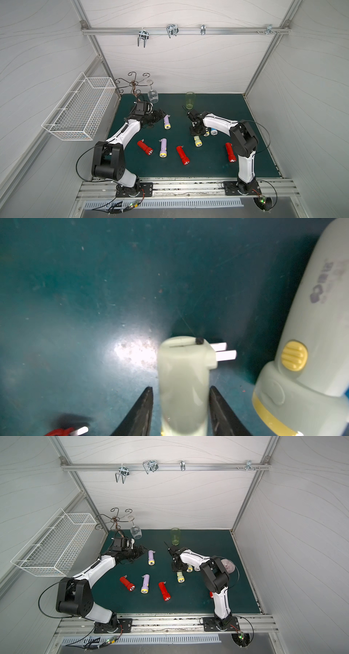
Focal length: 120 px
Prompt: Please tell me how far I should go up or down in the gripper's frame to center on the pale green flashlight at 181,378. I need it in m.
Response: 0.02 m up

